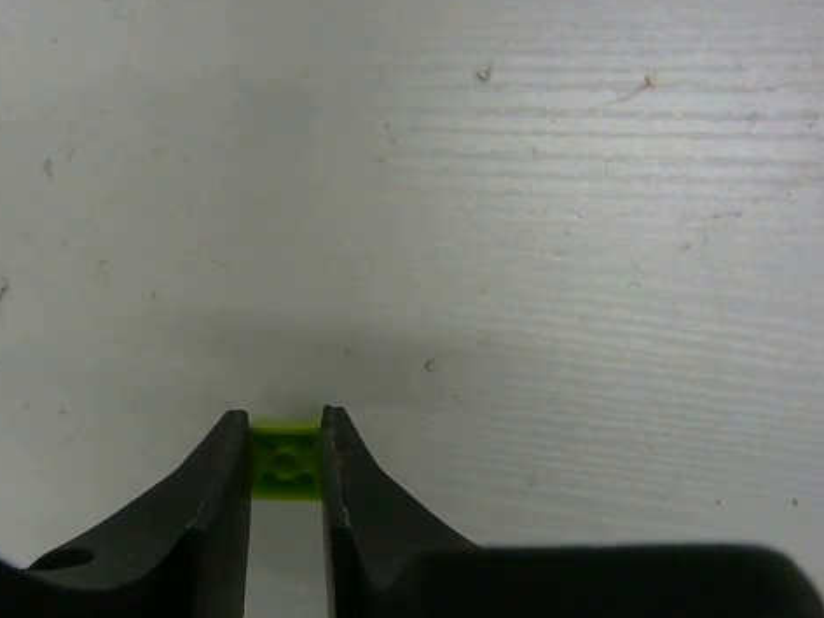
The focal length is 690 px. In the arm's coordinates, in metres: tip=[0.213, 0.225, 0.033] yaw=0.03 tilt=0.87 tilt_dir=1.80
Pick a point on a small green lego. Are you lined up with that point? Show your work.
Small green lego: pixel (283, 447)
Going straight down, the gripper lands at: (288, 424)
Offset right in the picture ≈ 0.000 m
Offset up in the picture ≈ -0.005 m
Picture right, in the arm's axes = (cos(yaw), sin(yaw)) = (cos(0.03), sin(0.03)) = (1.000, 0.030)
Picture up, in the arm's axes = (-sin(yaw), cos(yaw)) = (-0.030, 1.000)
Move = offset right × picture right + offset up × picture up = 0.000 × (1.000, 0.030) + (-0.005) × (-0.030, 1.000) = (0.000, -0.005) m
Target = tip + move = (0.213, 0.225) + (0.000, -0.005) = (0.213, 0.220) m
Distance to move = √(0.000² + (-0.005)²) = 0.005 m
Lined up (within 0.02 m)? 0.005 < 0.02, so yes
